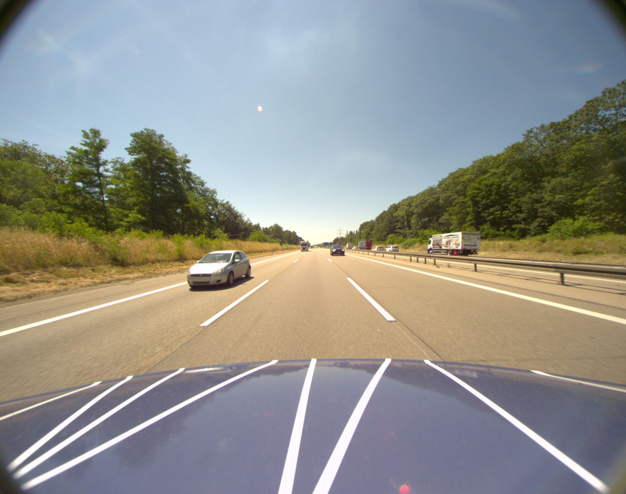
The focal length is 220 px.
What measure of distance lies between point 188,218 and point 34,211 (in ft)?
69.0

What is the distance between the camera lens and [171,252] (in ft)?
62.8

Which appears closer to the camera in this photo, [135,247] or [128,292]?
[128,292]

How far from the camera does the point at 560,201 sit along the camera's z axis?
38477mm

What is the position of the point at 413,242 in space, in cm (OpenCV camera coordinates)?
(3105, -222, 6896)

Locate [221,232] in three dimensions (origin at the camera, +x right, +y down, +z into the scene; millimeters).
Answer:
(-25714, -4641, 61072)

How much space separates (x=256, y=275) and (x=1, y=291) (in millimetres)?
9460

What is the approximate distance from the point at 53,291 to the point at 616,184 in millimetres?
58893

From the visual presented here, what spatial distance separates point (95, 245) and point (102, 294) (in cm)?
647

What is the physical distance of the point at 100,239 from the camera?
44.0 ft

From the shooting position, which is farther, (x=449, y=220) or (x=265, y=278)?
(x=449, y=220)

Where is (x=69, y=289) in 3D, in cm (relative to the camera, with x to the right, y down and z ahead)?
(-1044, 169, 937)

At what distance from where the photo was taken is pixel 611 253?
70.2 ft

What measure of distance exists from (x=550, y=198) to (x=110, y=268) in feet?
189

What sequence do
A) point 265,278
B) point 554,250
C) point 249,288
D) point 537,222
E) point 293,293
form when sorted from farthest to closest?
point 537,222 → point 554,250 → point 265,278 → point 249,288 → point 293,293

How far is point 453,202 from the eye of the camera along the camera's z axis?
7162cm

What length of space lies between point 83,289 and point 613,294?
756 inches

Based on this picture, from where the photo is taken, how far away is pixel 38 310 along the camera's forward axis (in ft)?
22.0

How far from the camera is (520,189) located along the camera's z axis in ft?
154

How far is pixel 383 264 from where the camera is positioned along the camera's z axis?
1771 centimetres

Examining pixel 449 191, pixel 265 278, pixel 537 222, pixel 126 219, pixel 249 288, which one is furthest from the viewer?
pixel 449 191

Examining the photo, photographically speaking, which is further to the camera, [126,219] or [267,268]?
[126,219]

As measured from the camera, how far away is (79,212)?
26.4 metres
